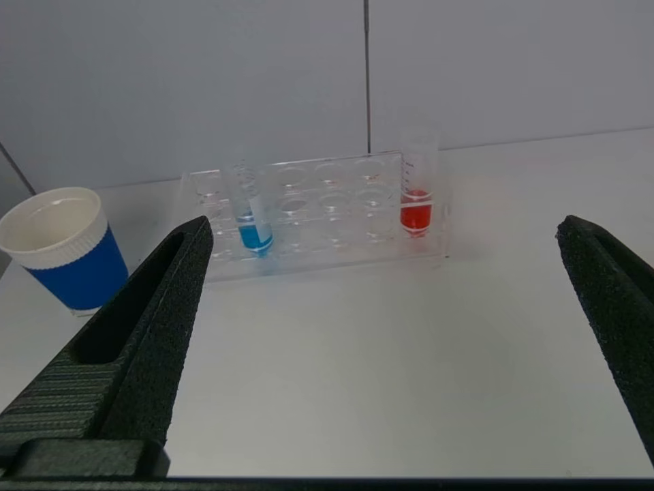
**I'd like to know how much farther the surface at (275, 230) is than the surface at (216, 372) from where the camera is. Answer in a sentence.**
In this image, the surface at (275, 230) is behind the surface at (216, 372) by roughly 10.7 centimeters.

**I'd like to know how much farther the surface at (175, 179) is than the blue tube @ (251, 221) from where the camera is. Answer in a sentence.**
In this image, the surface at (175, 179) is behind the blue tube @ (251, 221) by roughly 15.9 centimeters.

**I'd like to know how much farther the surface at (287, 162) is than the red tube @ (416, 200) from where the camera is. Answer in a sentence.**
In this image, the surface at (287, 162) is behind the red tube @ (416, 200) by roughly 17.2 centimeters.

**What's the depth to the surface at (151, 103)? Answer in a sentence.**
The surface at (151, 103) is at a depth of 48.0 centimeters.

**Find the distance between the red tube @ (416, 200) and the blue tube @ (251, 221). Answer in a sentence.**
As the crow flies, the red tube @ (416, 200) to the blue tube @ (251, 221) is 14.6 centimeters.

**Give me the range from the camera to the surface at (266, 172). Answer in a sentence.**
Measured from the camera, the surface at (266, 172) is 52.7 centimeters away.

